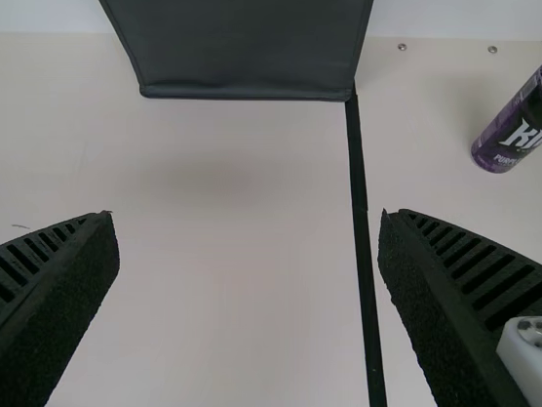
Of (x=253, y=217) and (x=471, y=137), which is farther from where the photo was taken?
(x=471, y=137)

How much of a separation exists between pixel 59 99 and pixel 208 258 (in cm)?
32.1

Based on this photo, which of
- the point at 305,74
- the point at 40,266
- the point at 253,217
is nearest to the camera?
the point at 40,266

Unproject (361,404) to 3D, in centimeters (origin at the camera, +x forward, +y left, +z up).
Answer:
(38.2, -9.0, -20.1)

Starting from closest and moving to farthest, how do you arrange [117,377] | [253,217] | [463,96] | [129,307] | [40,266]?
[40,266] < [117,377] < [129,307] < [253,217] < [463,96]

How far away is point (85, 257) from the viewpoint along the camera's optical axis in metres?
0.096

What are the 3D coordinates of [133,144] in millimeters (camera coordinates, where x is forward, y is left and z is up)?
(504, 182, 77)

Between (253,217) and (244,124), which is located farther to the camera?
(244,124)

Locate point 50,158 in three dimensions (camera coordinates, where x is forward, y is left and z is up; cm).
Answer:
(49.6, 28.7, 5.8)

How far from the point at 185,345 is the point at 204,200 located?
0.550 feet

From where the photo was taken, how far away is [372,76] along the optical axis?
0.554m

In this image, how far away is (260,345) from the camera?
0.405 meters

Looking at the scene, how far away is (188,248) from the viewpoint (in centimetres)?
44.8

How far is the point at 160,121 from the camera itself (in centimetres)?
52.0

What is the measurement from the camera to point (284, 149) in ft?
1.648

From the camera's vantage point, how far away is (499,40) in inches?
23.06

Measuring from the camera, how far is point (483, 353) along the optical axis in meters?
0.064

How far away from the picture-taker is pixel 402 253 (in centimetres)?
9.7

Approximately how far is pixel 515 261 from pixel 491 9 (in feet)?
1.988

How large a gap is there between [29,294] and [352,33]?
1.444ft

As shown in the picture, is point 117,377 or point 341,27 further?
point 341,27

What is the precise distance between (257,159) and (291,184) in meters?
0.057

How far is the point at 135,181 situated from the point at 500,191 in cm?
46.3
